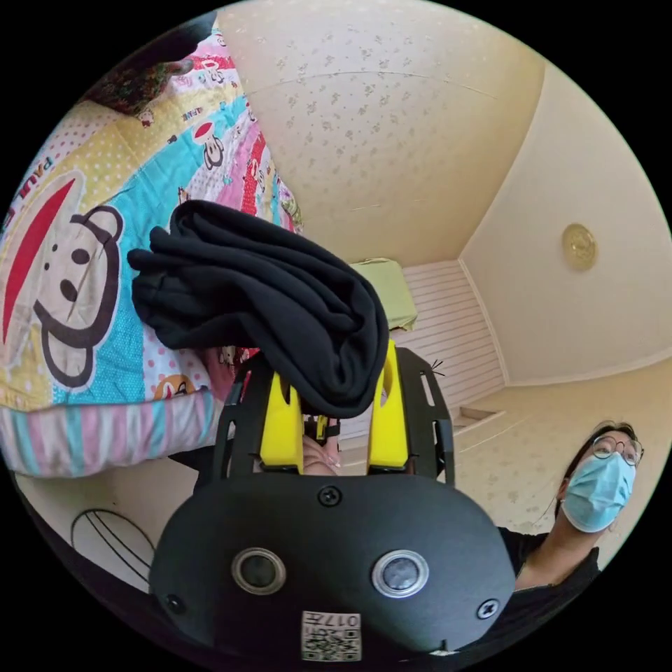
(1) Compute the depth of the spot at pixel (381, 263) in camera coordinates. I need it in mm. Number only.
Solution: 2751
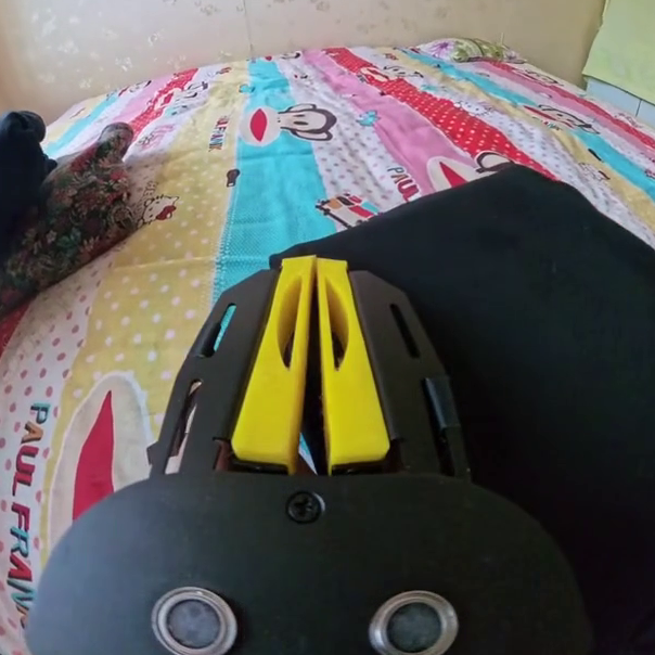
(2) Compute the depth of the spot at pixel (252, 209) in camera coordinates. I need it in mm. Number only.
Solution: 316
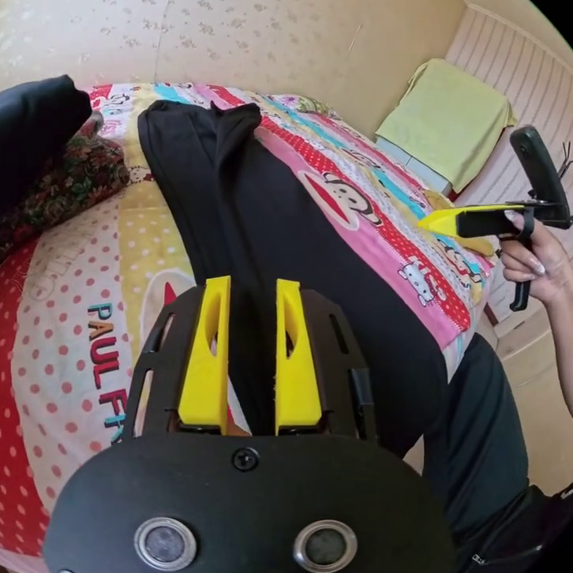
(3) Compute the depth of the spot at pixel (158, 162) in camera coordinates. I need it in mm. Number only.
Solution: 312
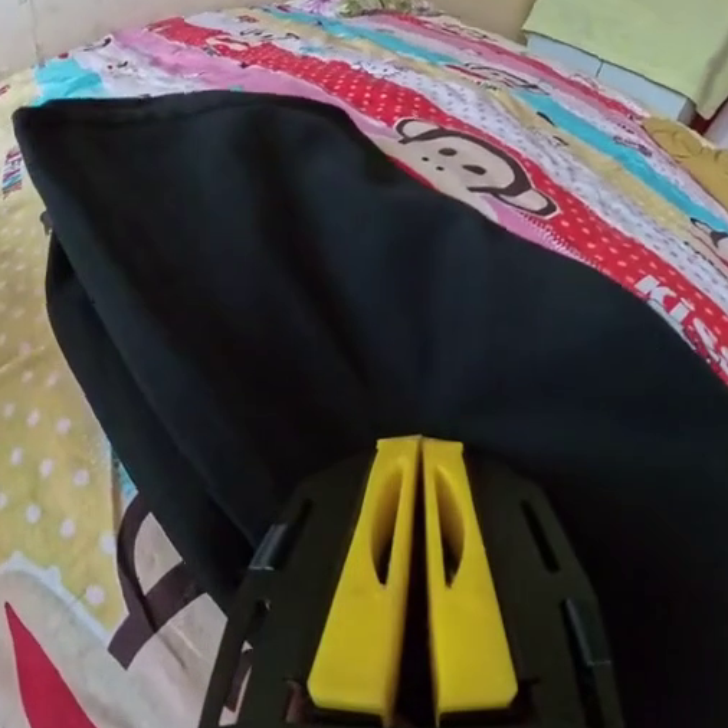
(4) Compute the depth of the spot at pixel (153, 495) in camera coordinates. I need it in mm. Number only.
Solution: 143
